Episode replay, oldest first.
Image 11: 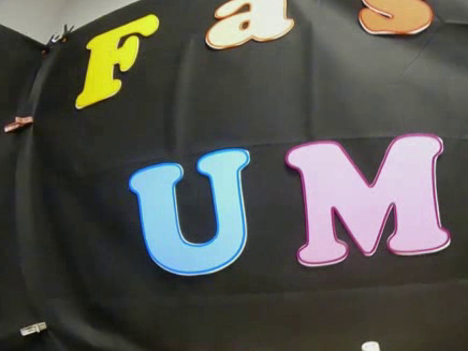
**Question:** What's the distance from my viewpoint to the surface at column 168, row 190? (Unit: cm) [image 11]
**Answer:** 90.4 centimeters

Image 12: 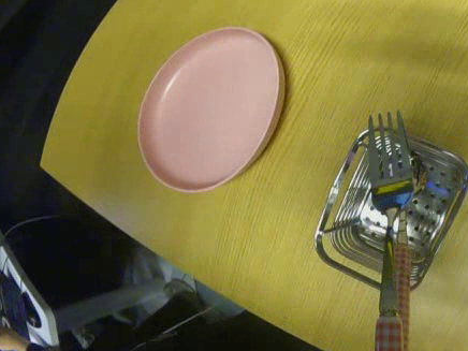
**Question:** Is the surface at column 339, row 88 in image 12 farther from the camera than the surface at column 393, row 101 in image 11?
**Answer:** no

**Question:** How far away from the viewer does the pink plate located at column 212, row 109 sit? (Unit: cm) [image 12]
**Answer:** 40.5 centimeters

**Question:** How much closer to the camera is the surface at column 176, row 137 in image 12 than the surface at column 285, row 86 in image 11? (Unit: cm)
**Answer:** 39.7 centimeters

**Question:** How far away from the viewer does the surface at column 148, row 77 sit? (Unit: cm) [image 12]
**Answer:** 50.0 centimeters

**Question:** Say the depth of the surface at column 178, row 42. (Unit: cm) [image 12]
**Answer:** 47.4 centimeters

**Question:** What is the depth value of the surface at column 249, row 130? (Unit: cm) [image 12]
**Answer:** 37.1 centimeters

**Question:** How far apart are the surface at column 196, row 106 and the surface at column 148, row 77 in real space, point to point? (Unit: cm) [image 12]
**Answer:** 14.2 centimeters

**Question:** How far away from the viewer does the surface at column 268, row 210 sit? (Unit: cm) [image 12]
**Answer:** 35.7 centimeters

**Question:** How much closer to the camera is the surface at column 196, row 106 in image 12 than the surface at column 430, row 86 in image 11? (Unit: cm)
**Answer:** 30.2 centimeters

